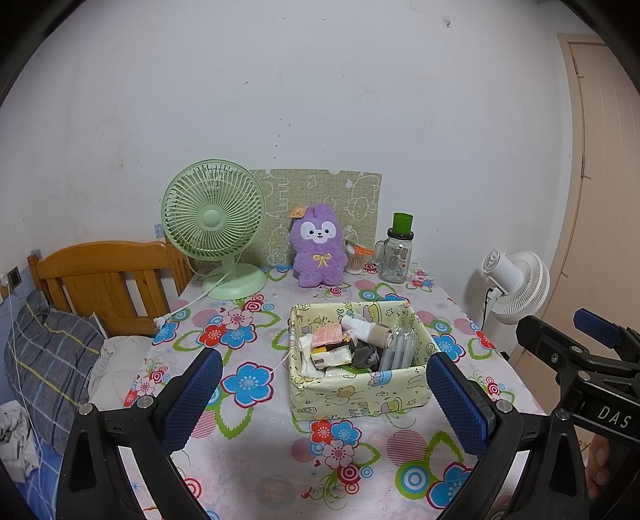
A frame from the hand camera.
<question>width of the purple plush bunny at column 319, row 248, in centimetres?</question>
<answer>13.5 centimetres</answer>
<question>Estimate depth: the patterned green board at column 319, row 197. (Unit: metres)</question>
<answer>0.664 metres</answer>
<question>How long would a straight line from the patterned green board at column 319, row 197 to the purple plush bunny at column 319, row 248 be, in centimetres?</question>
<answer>16.4 centimetres</answer>
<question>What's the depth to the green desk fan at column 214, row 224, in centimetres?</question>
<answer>43.0 centimetres</answer>
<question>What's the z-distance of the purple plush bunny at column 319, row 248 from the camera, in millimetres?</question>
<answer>607 millimetres</answer>
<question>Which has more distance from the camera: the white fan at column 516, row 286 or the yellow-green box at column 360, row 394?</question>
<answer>the white fan</answer>
